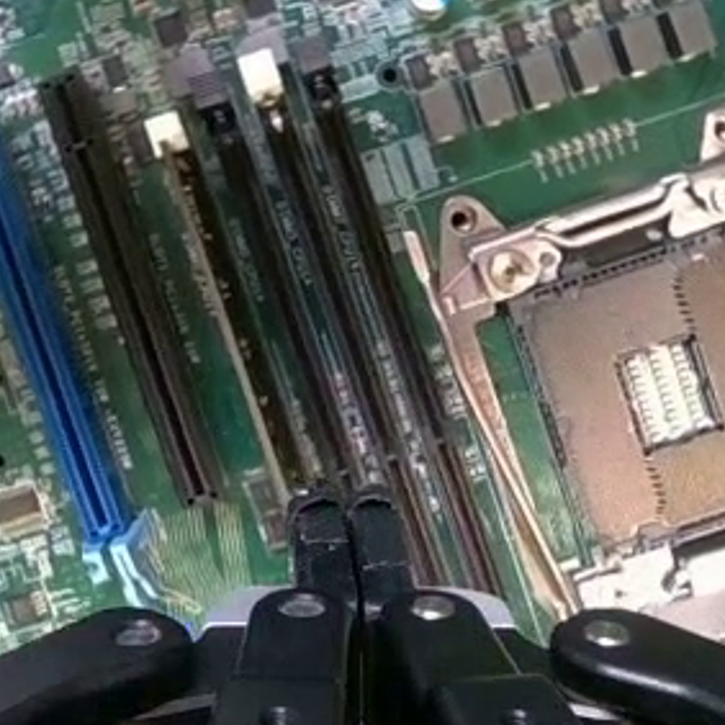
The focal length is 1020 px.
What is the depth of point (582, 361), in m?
0.203
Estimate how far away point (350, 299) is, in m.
0.202
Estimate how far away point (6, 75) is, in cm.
20.7
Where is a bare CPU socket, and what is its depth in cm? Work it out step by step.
Position in the image: (667, 389)
Edges: (625, 263), (713, 527)
Size in pixels = √((713 - 625)² + (527 - 263)²) = 278 px
Physical size ≈ 5.6 cm
Depth = focal length · physical size / size in pixels = 1020 · 5.6 / 278 = 20.5 cm
